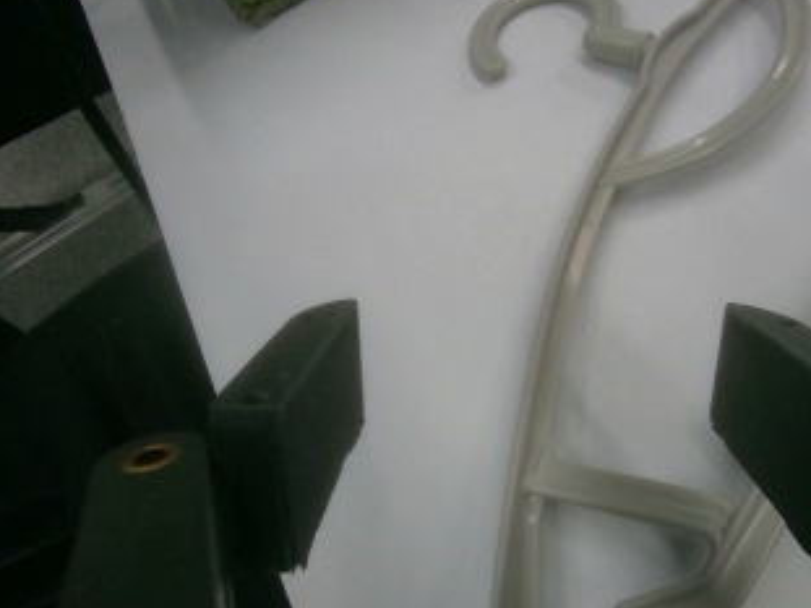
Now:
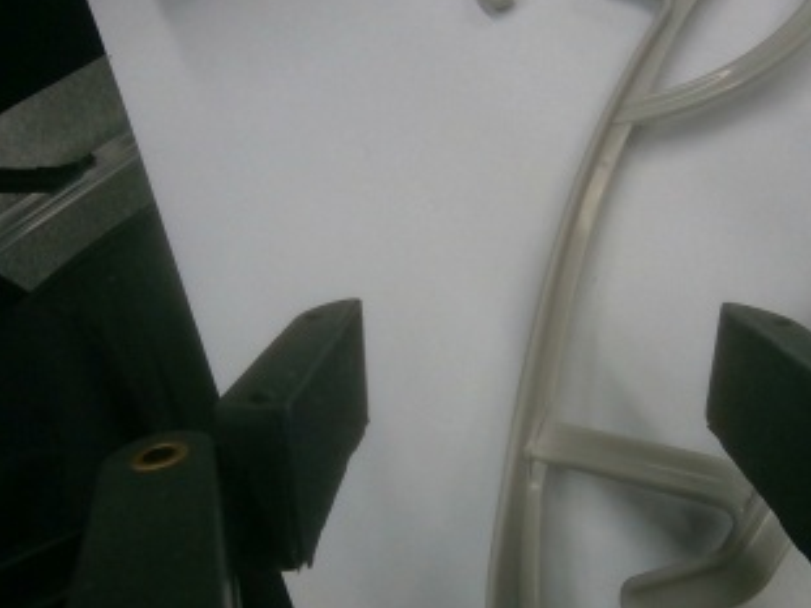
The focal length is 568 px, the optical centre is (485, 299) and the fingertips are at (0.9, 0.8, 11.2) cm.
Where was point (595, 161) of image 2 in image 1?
[582, 220]
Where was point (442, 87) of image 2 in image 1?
[439, 148]
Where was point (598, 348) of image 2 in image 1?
[588, 391]
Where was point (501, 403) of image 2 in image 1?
[499, 441]
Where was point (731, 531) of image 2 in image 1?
[709, 558]
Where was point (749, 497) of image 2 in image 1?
[726, 523]
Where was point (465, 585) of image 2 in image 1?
[468, 605]
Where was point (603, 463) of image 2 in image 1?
[596, 497]
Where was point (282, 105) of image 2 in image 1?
[289, 159]
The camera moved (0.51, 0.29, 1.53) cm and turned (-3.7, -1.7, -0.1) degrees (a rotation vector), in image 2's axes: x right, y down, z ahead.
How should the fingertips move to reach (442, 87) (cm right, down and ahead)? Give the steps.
In image 1: (439, 148)
Lens distortion: small
Corrected for the turn = (439, 148) rotated by (3.7, 1.7, 0.1) degrees = (455, 108)
Shift in y = 108 - 87 = 21 px
Pixels from centre = 108 - 299 = -191 px
Depth = (focal length * move down - pixels from centre * move ahead) / shift = (568 * 0.29 - (-191) * 1.53) / 21 = (164.72 - (-292.23)) / 21 = 456.95 / 21 = 21.8 cm
Right of the camera = (x - centre x) * depth / focal length = (442 - 485) * 21.8 / 568 = -1.7 cm
Down from the camera = (y - centre y) * depth / focal length = (87 - 299) * 21.8 / 568 = -8.1 cm
Offset = (right, down, depth) - fingertips = (-1.7, -8.1, 21.8) - (0.9, 0.8, 11.2) = (-2.6, -8.9, 10.6) cm
Between the fingers? no
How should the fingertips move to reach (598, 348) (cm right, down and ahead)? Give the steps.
In image 1: (588, 391)
Lens distortion: small
Corrected for the turn = (588, 391) rotated by (3.7, 1.7, 0.1) degrees = (604, 354)
Shift in x = 604 - 598 = 6 px, too small to triangulate
Depth ≈ 15.8 cm
Right of the camera = (x - centre x) * depth / focal length = (598 - 485) * 15.8 / 568 = 3.1 cm
Down from the camera = (y - centre y) * depth / focal length = (348 - 299) * 15.8 / 568 = 1.4 cm
Offset = (right, down, depth) - fingertips = (3.1, 1.4, 15.8) - (0.9, 0.8, 11.2) = (2.2, 0.6, 4.6) cm
Between the fingers? no
